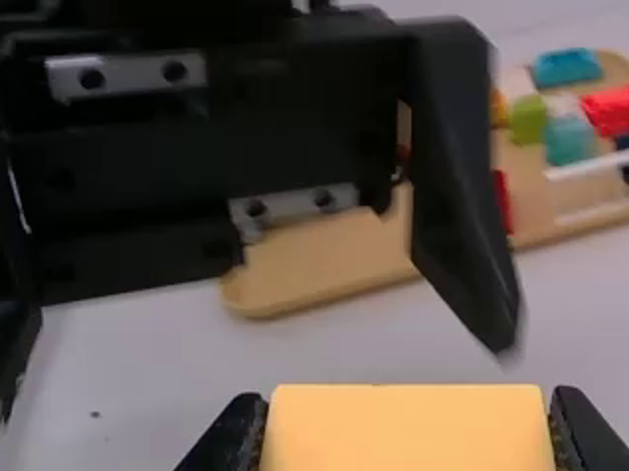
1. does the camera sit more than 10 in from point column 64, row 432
Yes
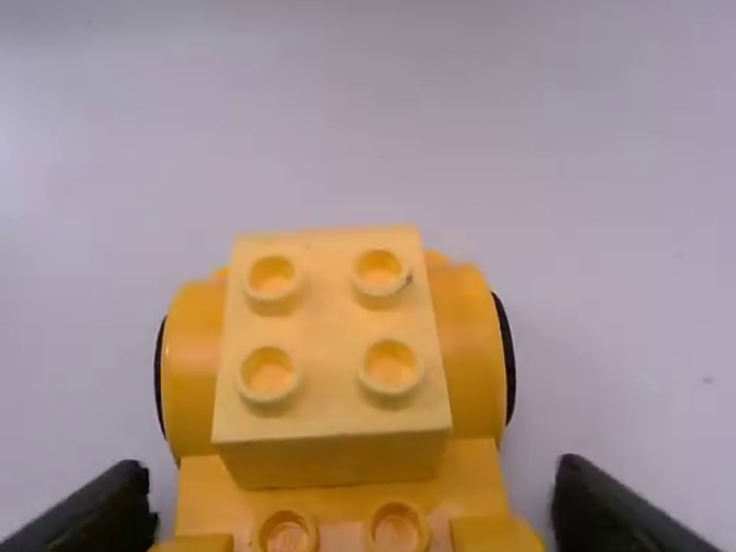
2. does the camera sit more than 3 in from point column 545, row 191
Yes
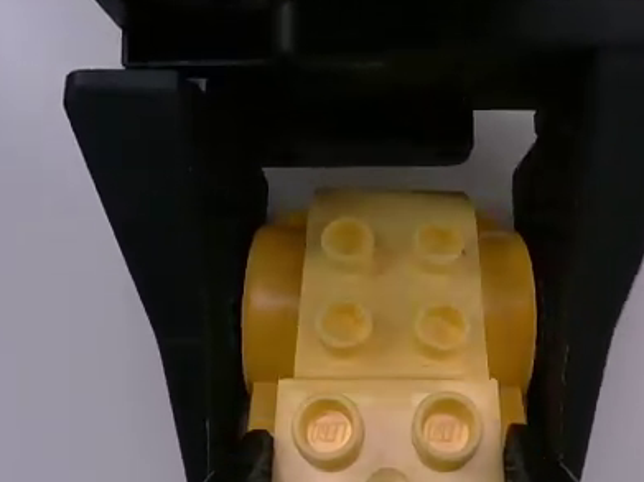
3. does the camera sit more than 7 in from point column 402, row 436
No
